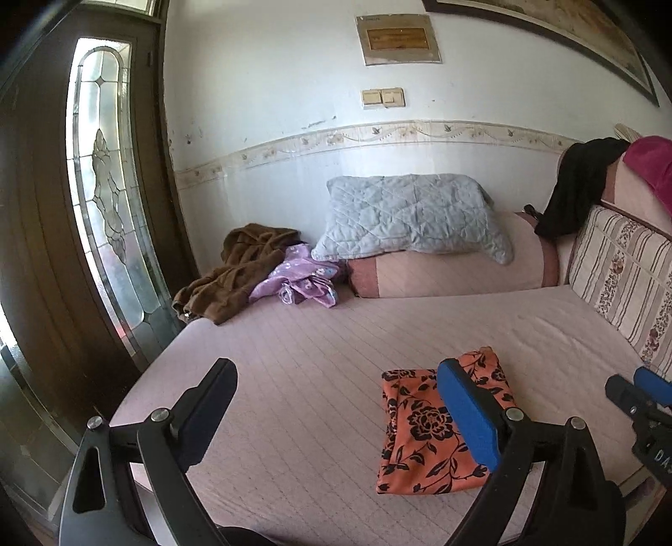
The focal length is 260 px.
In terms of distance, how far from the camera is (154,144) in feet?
2.77

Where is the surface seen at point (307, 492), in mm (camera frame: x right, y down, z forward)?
(-40, 299, 289)

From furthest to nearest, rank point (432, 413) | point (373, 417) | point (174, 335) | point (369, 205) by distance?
point (174, 335) → point (369, 205) → point (373, 417) → point (432, 413)

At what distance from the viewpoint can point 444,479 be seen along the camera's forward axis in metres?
0.23

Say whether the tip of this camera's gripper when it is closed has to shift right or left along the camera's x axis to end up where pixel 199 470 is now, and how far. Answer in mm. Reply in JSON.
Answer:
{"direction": "left", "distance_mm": 232}

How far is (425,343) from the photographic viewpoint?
1.893 ft

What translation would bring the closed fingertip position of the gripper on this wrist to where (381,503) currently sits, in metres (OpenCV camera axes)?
(0.064, 0.264, 0.131)

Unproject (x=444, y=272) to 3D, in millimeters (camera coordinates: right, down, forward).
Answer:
(347, -49, 768)

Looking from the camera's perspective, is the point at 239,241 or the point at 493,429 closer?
the point at 493,429

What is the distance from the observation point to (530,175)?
0.80 m

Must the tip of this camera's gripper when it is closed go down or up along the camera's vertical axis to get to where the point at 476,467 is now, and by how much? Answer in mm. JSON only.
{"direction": "down", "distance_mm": 196}

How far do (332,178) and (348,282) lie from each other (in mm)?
446

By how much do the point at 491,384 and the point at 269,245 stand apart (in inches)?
34.79

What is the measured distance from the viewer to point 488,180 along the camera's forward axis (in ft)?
2.83

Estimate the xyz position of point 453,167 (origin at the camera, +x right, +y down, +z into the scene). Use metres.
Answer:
(0.477, -0.486, 0.877)

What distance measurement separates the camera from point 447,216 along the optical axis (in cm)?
70.1

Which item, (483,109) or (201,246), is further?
(201,246)

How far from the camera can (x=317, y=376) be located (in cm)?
52.6

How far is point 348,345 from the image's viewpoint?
61.3 cm

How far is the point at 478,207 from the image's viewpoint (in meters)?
0.69

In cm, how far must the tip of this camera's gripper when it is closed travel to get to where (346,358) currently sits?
45.7

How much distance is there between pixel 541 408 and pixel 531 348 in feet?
0.61

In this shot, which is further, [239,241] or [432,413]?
[239,241]

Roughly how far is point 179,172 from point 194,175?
0.11 metres

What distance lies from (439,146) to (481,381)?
0.88m

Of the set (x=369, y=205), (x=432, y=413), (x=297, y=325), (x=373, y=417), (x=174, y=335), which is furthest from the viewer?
(x=174, y=335)

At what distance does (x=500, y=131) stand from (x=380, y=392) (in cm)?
108.2
